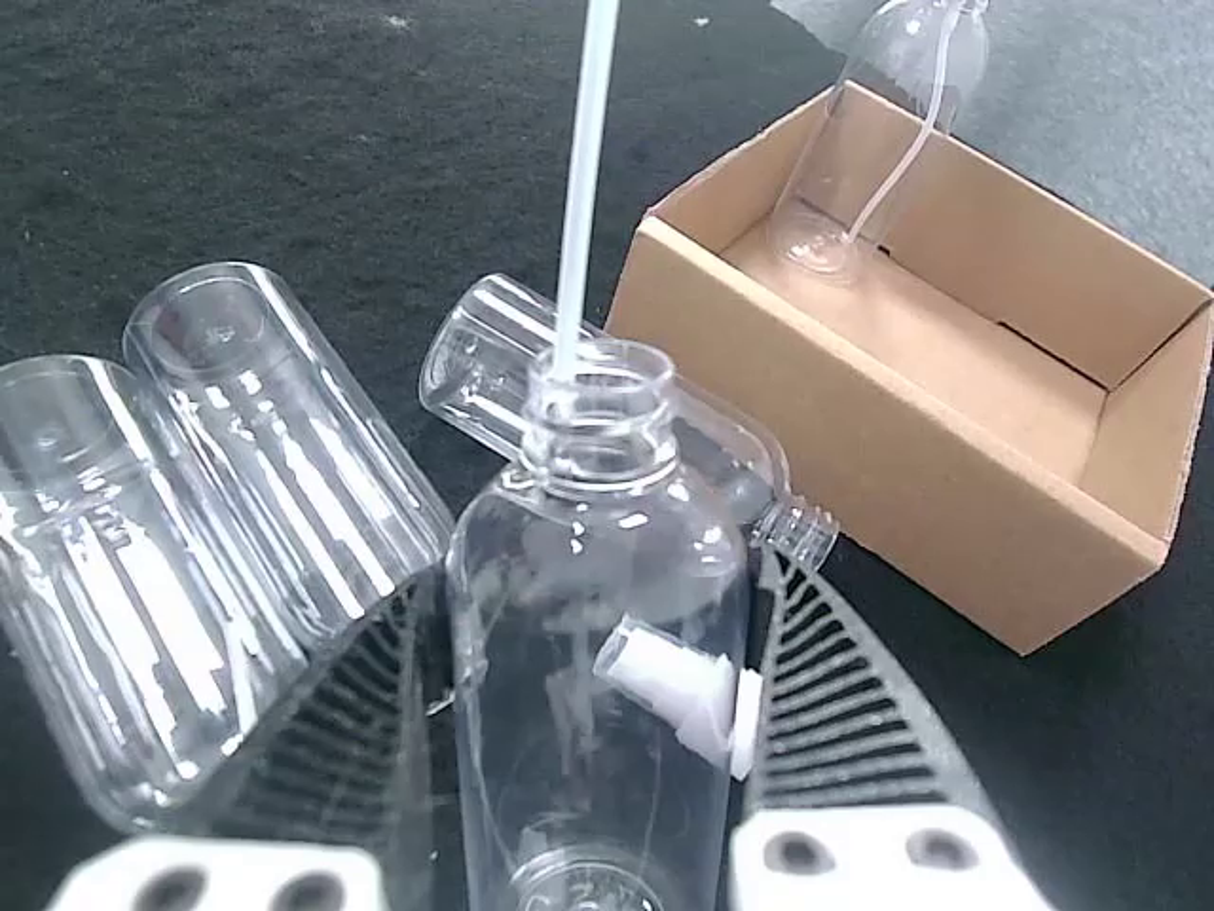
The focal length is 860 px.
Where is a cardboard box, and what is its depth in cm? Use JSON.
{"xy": [989, 403], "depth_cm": 31.5}
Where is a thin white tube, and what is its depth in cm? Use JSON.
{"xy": [882, 188], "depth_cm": 33.0}
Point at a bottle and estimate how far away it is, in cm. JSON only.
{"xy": [596, 564], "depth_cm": 11.8}
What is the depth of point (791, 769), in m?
0.093
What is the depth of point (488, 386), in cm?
22.3
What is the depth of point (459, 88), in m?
0.328
